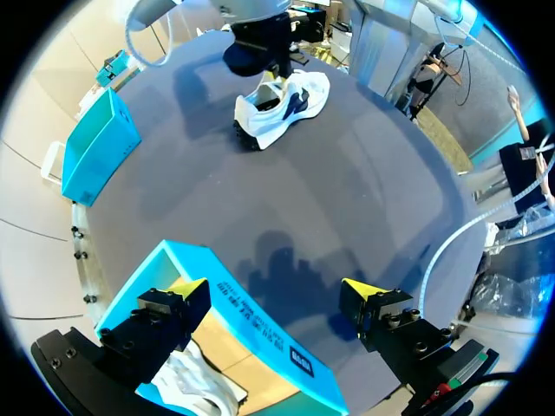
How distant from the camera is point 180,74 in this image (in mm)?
497

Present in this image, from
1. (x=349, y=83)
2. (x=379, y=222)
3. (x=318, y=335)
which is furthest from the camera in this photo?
(x=349, y=83)

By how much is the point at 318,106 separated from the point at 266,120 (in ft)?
0.499

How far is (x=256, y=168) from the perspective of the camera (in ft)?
1.220

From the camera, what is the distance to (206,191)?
0.364 metres

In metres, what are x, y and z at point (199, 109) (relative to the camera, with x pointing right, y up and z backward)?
(-0.216, 0.291, -0.429)

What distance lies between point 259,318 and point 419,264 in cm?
35.2

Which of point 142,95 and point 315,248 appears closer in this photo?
point 315,248

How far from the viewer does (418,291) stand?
0.290 m

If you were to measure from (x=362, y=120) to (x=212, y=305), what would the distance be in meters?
0.504

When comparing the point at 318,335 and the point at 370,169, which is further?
the point at 370,169

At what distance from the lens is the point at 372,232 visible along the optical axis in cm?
32.9

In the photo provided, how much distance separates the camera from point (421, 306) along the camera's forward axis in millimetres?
279

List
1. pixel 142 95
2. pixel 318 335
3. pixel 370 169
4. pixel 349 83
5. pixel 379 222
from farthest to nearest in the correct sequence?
pixel 142 95 > pixel 349 83 > pixel 370 169 > pixel 379 222 > pixel 318 335

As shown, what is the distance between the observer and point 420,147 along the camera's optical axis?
1.226 feet

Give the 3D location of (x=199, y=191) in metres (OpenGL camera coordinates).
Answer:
(-0.164, 0.043, -0.365)

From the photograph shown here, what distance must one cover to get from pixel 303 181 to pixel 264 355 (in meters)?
0.308

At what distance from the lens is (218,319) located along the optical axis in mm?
176

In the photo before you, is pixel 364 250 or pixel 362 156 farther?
pixel 362 156

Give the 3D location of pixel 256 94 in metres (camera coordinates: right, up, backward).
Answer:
(-0.042, 0.249, -0.331)

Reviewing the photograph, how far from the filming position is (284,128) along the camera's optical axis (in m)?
0.379

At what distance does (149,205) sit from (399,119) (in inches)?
28.13

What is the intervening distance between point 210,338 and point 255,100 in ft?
1.650
